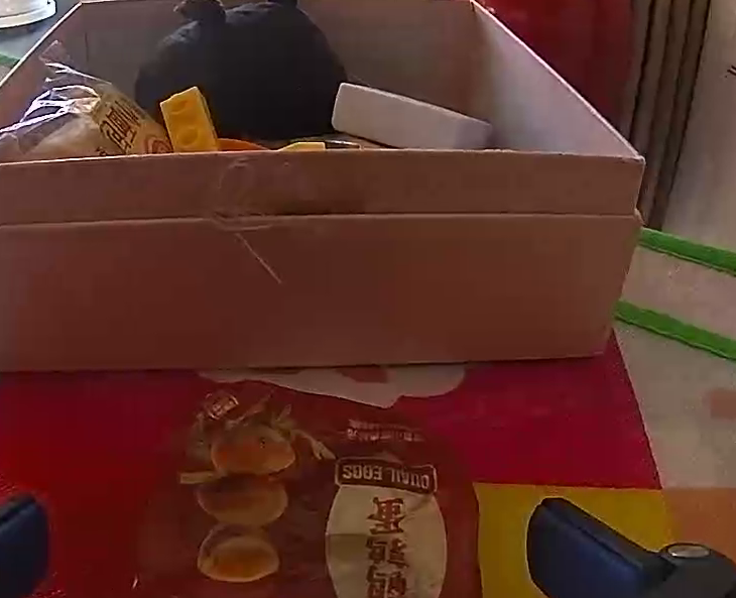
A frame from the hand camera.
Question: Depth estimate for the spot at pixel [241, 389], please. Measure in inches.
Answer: 7.4

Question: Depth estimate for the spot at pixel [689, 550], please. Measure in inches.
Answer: 3.6

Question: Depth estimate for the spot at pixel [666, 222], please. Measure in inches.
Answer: 44.9

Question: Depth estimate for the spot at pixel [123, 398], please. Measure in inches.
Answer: 8.2

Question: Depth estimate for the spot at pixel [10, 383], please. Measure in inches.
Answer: 8.2

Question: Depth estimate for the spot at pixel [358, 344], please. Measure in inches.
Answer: 8.7

